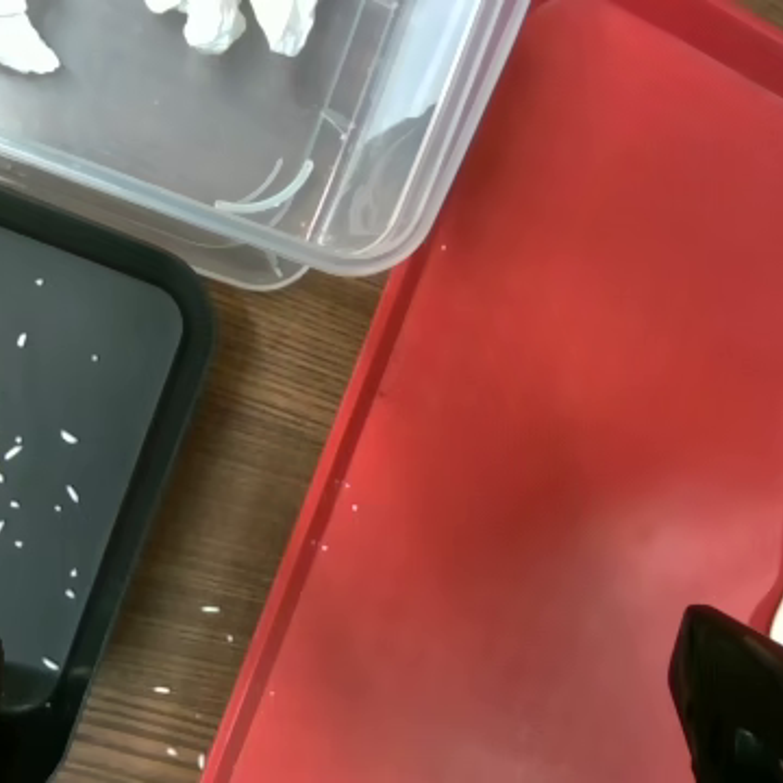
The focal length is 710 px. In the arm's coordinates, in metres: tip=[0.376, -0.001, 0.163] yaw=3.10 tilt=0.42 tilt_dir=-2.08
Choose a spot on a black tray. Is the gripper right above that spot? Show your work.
Black tray: pixel (120, 305)
Where the gripper would land: (241, 445)
Error right in the picture: about -0.042 m
Error up in the picture: about 0.051 m
Picture right, in the arm's axes = (cos(yaw), sin(yaw)) = (cos(3.10), sin(3.10)) = (-0.999, 0.042)
Picture up, in the arm's axes = (-sin(yaw), cos(yaw)) = (-0.042, -0.999)
Move = error right * picture right + error up * picture up = -0.042 * (-0.999, 0.042) + 0.051 * (-0.042, -0.999) = (0.040, -0.053) m
Target = tip + move = (0.376, -0.001) + (0.040, -0.053) = (0.416, -0.054) m
Distance to move = sqrt(0.040^2 + (-0.053)^2) = 0.066 m
Lined up (within 0.02 m)? 0.066 >= 0.02, so no
